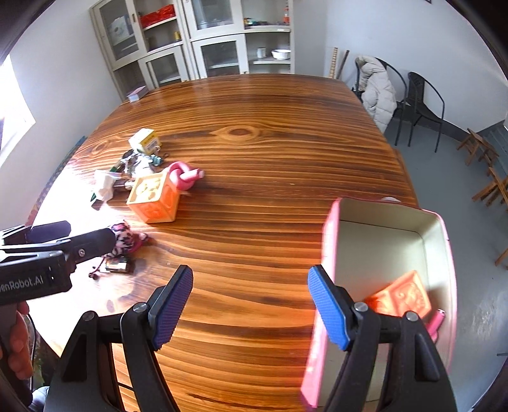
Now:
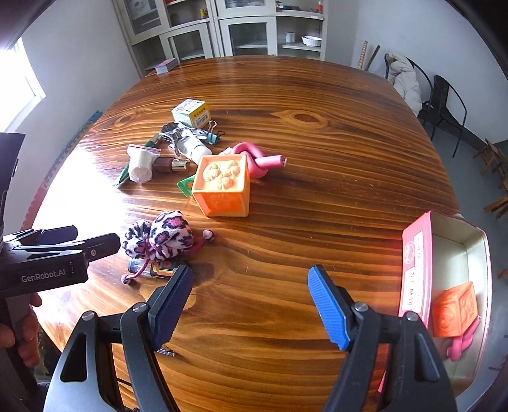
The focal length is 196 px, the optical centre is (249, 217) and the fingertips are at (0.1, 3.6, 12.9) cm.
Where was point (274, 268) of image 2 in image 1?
[189, 261]
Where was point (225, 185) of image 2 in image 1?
[148, 196]
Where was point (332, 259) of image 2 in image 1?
[239, 253]
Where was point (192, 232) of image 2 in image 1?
[131, 235]
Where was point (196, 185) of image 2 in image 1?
[131, 198]
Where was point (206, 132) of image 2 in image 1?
[153, 156]
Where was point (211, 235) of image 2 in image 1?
[145, 237]
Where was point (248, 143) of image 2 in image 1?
[180, 162]
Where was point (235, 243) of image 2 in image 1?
[162, 242]
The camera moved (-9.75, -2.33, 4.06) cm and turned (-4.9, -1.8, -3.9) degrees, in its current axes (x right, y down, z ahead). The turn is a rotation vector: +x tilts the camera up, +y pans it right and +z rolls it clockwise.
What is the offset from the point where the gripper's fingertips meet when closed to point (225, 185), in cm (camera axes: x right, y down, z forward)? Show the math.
Same point in image 1: (148, 196)
Lens distortion: too large to triangulate
Estimated depth ≈ 19.0 cm
Right of the camera = (x − centre x) × depth / focal length = (225 − 249) × 19.0 / 196 = -2.3 cm
Down from the camera = (y − centre y) × depth / focal length = (185 − 217) × 19.0 / 196 = -3.1 cm
Offset = (right, down, depth) − fingertips = (-2.3, -3.1, 19.0) − (0.1, 3.6, 12.9) = (-2.4, -6.7, 6.1) cm
Between the fingers? no
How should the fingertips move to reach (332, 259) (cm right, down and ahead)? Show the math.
Same point in image 1: (239, 253)
Lens distortion: too large to triangulate
Estimated depth ≈ 19.6 cm
Right of the camera ≈ 9.1 cm
Down from the camera ≈ 4.6 cm
Offset = (right, down, depth) − fingertips = (9.1, 4.6, 19.6) − (0.1, 3.6, 12.9) = (9.0, 1.0, 6.7) cm
Between the fingers? no
